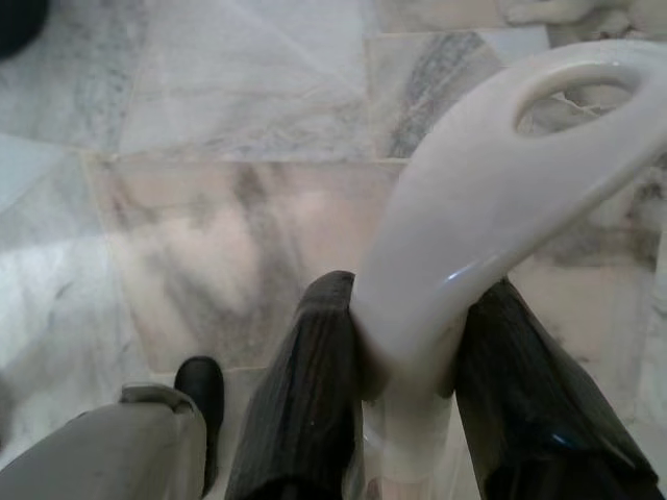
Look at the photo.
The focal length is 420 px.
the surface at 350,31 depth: 70 cm
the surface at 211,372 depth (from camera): 64 cm
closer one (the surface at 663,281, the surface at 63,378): the surface at 63,378
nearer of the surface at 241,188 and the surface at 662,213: the surface at 241,188
